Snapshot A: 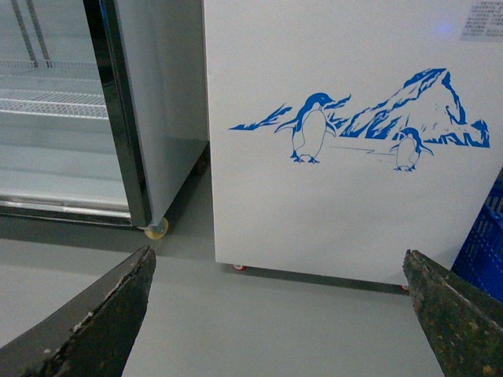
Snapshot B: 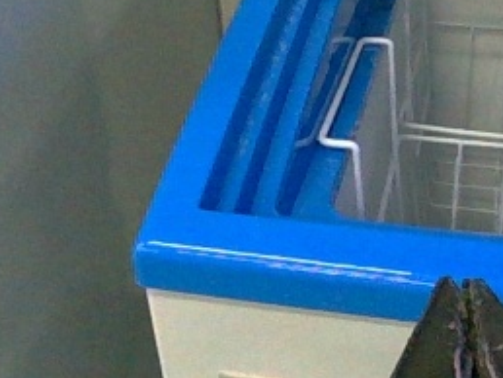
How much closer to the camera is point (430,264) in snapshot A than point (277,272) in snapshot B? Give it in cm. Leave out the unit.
21.5
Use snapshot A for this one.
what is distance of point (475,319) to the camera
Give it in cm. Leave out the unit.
7.1
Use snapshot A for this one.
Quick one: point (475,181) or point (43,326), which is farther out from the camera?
point (475,181)
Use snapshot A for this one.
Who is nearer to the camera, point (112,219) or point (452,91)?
point (452,91)
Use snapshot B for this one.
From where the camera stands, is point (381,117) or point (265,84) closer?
point (265,84)
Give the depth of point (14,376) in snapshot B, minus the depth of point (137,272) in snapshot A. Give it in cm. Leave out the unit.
49.2
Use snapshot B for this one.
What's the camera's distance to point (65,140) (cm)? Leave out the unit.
61.0
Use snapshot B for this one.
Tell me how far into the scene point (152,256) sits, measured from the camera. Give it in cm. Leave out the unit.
31.7
